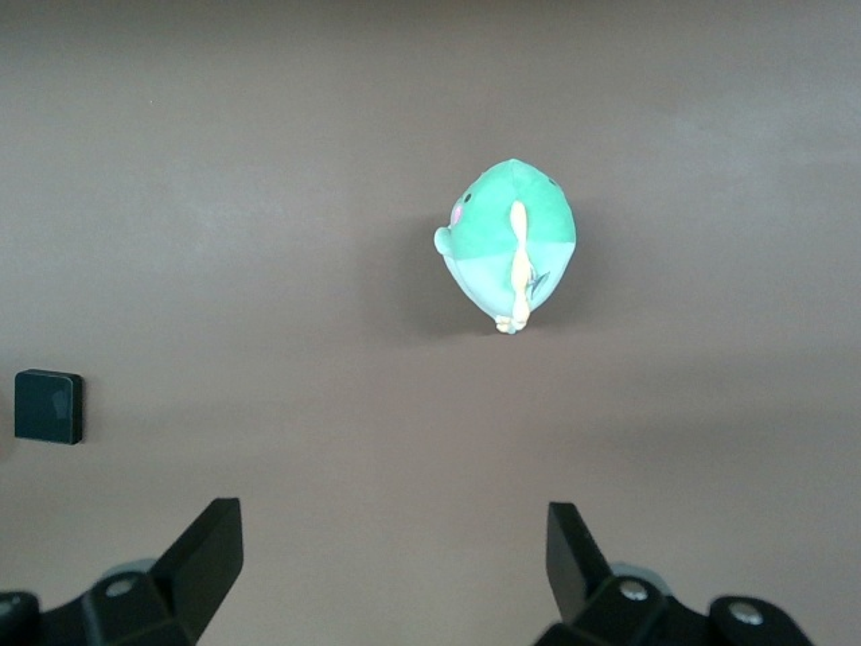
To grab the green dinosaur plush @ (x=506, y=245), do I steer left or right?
Going by the photo, right.
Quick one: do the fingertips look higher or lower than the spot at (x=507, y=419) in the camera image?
The fingertips are lower in the camera image.
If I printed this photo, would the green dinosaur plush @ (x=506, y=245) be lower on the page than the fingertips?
No.
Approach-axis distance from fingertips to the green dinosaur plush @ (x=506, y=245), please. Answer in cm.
Estimated 24.9 centimeters.
